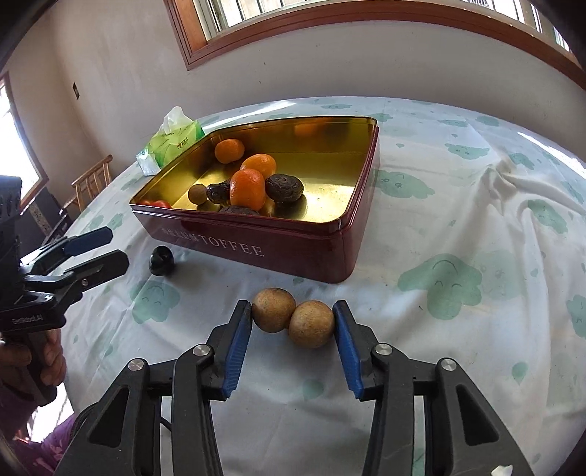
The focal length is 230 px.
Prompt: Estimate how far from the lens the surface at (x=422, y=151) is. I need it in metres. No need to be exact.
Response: approximately 0.24m

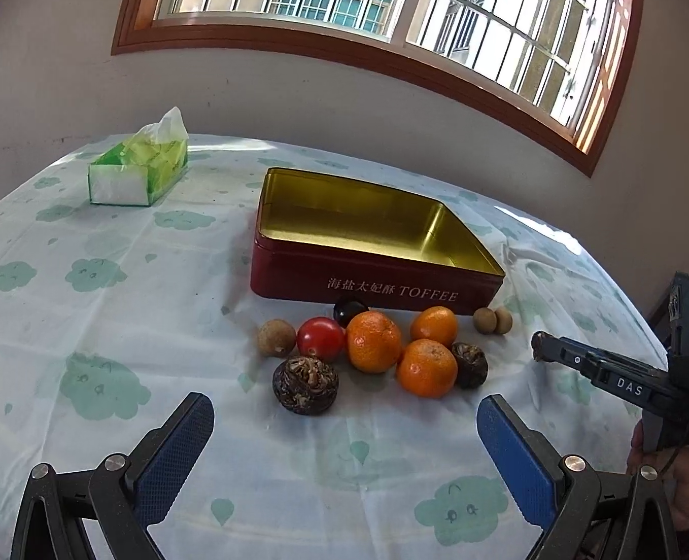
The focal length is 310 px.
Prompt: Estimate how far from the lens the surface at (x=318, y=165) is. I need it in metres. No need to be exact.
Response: approximately 0.57m

